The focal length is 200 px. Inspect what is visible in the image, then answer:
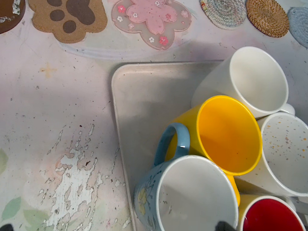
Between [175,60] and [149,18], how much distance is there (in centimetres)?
8.8

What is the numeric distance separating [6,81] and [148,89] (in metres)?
0.21

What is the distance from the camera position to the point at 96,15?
1.067ft

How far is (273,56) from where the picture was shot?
0.48m

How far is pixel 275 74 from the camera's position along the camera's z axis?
30.5cm

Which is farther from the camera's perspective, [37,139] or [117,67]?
[117,67]

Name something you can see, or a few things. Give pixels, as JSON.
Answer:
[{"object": "light blue cup", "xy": [185, 199]}]

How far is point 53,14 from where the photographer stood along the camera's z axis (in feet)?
0.96

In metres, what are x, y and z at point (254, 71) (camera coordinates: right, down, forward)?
(0.135, -0.056, 0.315)

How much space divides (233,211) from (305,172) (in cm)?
14.1

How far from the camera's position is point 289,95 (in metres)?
0.46

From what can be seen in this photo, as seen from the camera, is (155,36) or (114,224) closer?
(114,224)

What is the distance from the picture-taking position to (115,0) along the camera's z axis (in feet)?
1.16

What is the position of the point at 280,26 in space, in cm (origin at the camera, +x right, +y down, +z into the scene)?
(26.9, -18.3, 50.8)

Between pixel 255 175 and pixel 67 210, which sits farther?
pixel 255 175

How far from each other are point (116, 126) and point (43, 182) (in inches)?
4.67

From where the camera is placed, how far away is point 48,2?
11.65 inches

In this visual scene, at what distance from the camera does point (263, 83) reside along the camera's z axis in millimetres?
314
